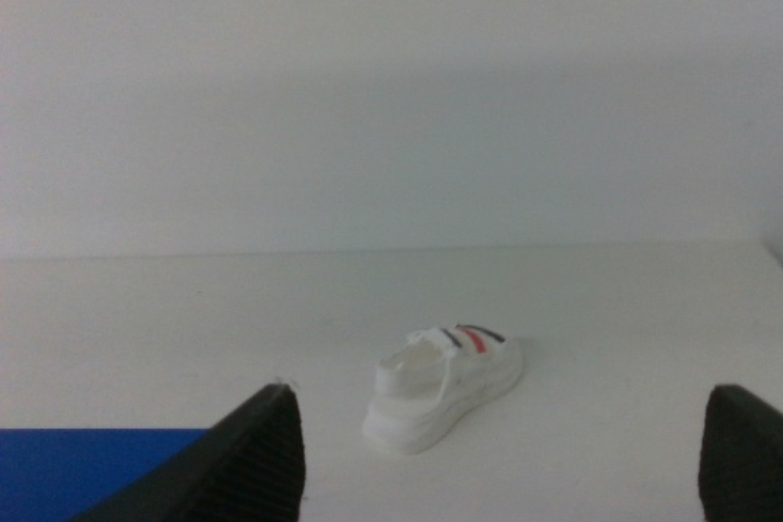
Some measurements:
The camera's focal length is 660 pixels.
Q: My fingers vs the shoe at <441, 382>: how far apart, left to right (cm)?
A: 2.4 centimeters left
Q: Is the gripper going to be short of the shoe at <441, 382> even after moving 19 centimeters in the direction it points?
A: yep
